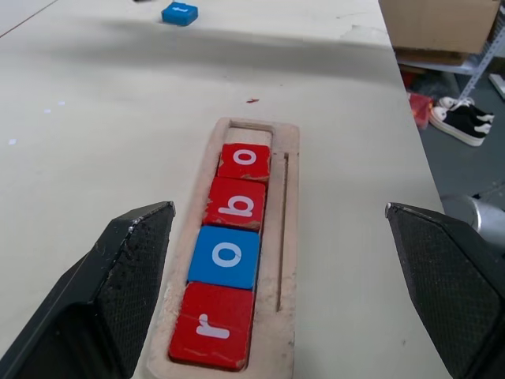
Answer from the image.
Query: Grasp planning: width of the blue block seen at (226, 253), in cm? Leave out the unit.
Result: 3.2
